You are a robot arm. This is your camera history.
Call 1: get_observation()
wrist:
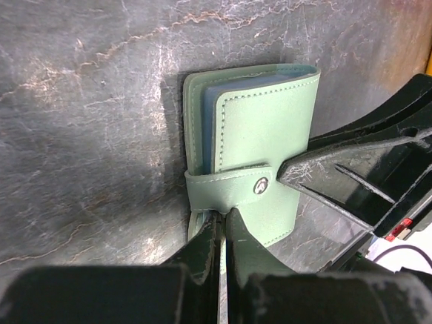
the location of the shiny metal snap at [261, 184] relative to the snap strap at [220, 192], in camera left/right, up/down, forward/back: 2.2 cm right, 0.3 cm up and 1.7 cm forward
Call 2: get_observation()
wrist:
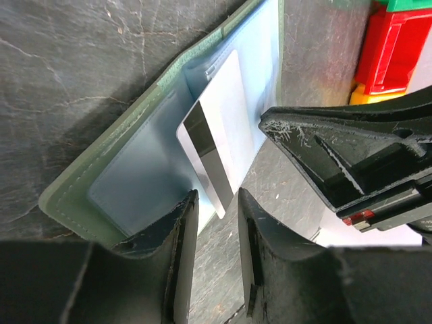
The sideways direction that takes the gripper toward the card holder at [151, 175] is left.
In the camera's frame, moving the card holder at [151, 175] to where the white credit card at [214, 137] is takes 2.7 cm right, 1.7 cm up and 1.5 cm forward.
